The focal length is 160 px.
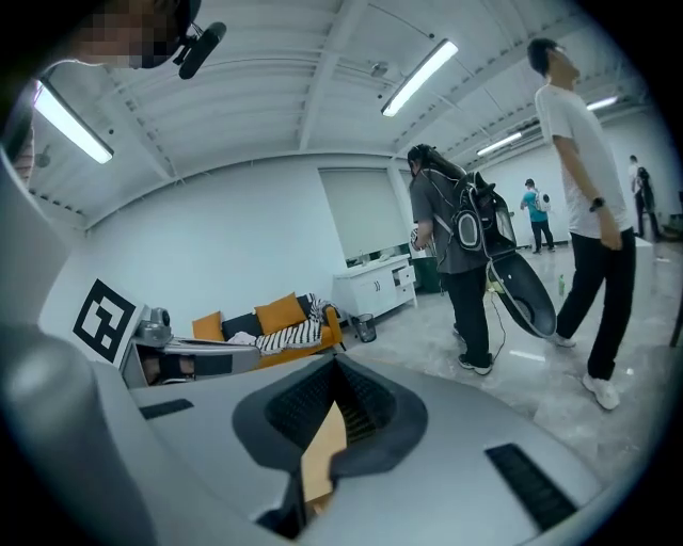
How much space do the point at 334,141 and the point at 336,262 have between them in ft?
6.530

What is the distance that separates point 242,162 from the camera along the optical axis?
182.4cm

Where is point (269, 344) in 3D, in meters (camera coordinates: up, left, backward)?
(-0.662, 0.654, -1.395)

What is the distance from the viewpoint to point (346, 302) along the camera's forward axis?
211.4cm

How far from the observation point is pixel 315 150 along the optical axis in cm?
204.9

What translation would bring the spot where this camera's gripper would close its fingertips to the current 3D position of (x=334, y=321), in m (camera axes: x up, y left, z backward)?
(-0.405, 0.031, -1.452)

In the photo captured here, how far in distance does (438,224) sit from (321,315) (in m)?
1.320

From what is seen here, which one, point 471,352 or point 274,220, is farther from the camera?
point 274,220

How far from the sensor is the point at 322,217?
224.9 cm

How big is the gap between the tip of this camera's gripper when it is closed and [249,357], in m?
0.110

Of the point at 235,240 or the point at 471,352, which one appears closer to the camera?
the point at 471,352

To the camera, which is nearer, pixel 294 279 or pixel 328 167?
pixel 294 279

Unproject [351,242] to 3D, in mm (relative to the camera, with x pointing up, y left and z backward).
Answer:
(531, -213, -2571)

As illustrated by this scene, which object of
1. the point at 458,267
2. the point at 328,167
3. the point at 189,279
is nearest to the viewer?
the point at 458,267

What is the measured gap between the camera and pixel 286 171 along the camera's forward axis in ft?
6.771

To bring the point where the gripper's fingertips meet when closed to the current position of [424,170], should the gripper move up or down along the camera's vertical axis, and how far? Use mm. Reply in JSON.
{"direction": "up", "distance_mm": 658}

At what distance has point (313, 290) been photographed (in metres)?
2.154

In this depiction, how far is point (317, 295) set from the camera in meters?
2.175

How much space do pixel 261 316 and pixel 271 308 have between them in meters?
0.139

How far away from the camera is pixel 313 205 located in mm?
2201

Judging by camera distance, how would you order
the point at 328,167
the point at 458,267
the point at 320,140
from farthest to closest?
the point at 328,167 > the point at 320,140 > the point at 458,267

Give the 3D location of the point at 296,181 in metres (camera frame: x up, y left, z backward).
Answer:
(1.362, 0.614, -2.114)

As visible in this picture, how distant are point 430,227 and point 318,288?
1.634m

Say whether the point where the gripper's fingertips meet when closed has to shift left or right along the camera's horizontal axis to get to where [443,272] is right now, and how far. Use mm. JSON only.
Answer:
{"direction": "right", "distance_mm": 618}

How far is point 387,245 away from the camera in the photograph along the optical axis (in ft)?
9.408

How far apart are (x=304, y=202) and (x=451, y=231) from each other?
6.424 ft

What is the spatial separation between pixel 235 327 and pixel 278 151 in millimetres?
2388
